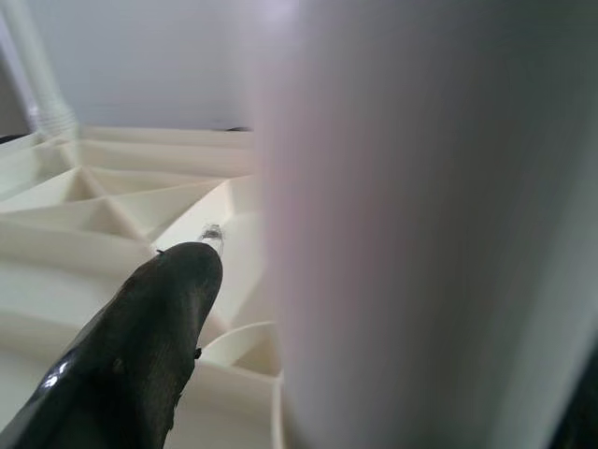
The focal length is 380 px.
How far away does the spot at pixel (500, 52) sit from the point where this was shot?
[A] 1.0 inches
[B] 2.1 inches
B
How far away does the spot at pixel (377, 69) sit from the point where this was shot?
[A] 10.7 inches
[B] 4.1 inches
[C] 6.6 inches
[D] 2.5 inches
D
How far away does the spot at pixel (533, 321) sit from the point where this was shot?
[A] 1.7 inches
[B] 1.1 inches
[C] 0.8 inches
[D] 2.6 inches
D
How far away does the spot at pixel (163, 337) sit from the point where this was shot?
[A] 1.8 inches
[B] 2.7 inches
B
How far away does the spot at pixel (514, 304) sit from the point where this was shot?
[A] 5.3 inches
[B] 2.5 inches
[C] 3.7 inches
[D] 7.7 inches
B
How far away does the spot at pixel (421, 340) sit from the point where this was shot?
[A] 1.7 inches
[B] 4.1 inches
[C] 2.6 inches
C
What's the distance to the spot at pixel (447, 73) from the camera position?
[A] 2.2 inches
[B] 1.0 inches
A
